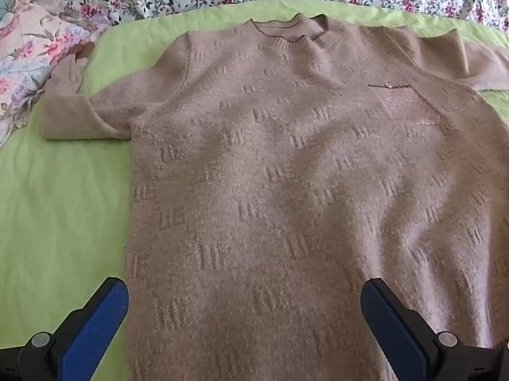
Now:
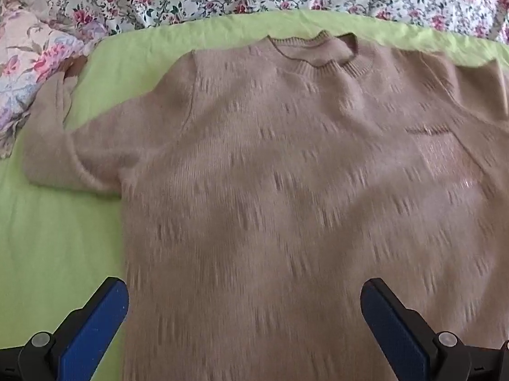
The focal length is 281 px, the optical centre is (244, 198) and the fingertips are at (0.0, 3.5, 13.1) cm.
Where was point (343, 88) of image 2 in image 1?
[313, 55]
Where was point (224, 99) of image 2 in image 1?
[214, 66]
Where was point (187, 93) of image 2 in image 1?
[183, 63]
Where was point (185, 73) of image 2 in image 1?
[182, 48]
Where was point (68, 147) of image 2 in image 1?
[85, 103]
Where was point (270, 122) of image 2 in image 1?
[252, 82]
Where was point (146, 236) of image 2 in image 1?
[151, 158]
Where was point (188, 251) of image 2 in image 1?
[184, 164]
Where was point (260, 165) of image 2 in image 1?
[242, 106]
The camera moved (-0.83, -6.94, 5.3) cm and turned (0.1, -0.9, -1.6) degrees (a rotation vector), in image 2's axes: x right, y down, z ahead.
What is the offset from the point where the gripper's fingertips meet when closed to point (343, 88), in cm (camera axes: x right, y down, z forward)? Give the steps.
In image 1: (313, 55)
Lens distortion: too large to triangulate
Depth ≈ 29.9 cm
Right of the camera ≈ 11.7 cm
Down from the camera ≈ -13.0 cm
Offset = (right, down, depth) − fingertips = (11.7, -13.0, 29.9) − (0.0, 3.5, 13.1) = (11.7, -16.5, 16.8) cm
Would the fingertips close on that exact spot? no
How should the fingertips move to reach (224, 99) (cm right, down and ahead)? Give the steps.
In image 1: (214, 66)
Lens distortion: too large to triangulate
Depth ≈ 29.2 cm
Right of the camera ≈ -2.1 cm
Down from the camera ≈ -10.7 cm
Offset = (right, down, depth) − fingertips = (-2.1, -10.7, 29.2) − (0.0, 3.5, 13.1) = (-2.1, -14.2, 16.1) cm
Would the fingertips close on that exact spot? no
